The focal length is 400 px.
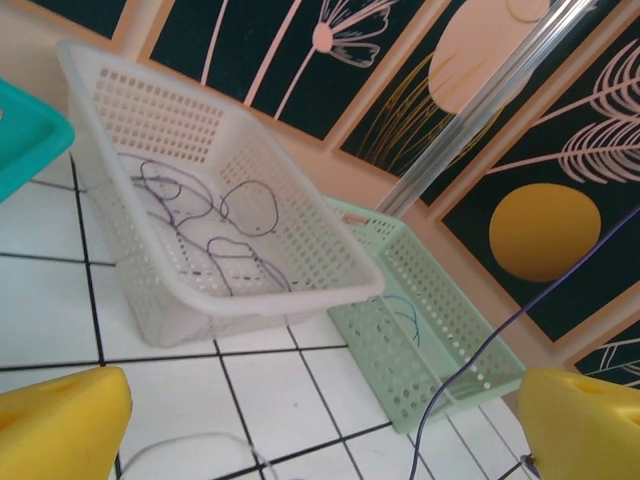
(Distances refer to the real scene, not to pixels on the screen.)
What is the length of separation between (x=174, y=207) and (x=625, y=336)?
2.215 feet

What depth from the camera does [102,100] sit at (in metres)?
0.437

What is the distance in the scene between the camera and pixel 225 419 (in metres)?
0.314

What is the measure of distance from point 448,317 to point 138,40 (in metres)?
0.586

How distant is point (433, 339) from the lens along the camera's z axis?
636 millimetres

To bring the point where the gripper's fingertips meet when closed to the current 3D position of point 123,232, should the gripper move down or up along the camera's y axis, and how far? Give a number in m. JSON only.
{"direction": "up", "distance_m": 0.042}

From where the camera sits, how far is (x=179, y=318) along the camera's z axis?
27.7 centimetres

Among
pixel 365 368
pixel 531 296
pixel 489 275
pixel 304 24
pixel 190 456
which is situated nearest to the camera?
pixel 190 456

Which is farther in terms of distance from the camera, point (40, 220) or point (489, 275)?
point (489, 275)

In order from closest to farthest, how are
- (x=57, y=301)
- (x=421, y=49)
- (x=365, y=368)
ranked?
1. (x=57, y=301)
2. (x=365, y=368)
3. (x=421, y=49)

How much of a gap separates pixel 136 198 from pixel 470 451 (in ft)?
1.557

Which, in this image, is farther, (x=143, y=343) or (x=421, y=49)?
(x=421, y=49)

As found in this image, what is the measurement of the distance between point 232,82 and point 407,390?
44.8 cm

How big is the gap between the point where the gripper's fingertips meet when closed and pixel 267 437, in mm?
267

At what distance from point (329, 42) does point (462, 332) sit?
19.07 inches

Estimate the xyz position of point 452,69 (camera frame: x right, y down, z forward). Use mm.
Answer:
(241, -310, 705)

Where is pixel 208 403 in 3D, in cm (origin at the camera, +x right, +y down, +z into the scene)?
(-8.8, 12.9, 31.5)

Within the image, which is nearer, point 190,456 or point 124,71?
point 190,456

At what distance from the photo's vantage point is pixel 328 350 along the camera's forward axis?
1.503ft

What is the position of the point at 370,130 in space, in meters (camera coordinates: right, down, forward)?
(0.096, -0.204, 0.722)

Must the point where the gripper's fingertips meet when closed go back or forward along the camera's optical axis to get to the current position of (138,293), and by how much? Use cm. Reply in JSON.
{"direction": "forward", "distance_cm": 21.7}

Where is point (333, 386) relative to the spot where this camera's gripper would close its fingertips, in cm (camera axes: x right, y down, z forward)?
(1.5, 11.9, 32.5)

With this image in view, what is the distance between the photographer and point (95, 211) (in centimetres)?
37.9

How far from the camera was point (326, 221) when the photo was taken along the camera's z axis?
475 millimetres

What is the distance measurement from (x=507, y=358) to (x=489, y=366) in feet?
0.099

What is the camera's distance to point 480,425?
541mm

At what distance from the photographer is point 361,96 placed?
0.657 m
